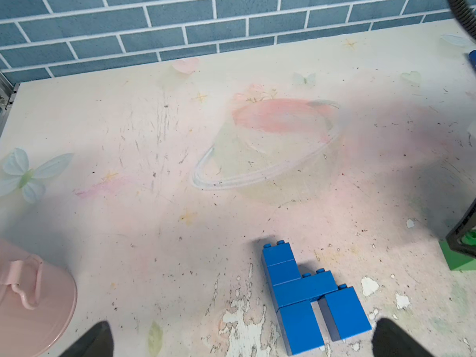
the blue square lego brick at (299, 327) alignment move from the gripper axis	55 millimeters to the right / 150 millimeters down
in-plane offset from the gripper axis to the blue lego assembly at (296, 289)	55 millimeters to the right / 134 millimeters down
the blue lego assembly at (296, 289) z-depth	270 millimeters
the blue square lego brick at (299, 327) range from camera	253 millimeters
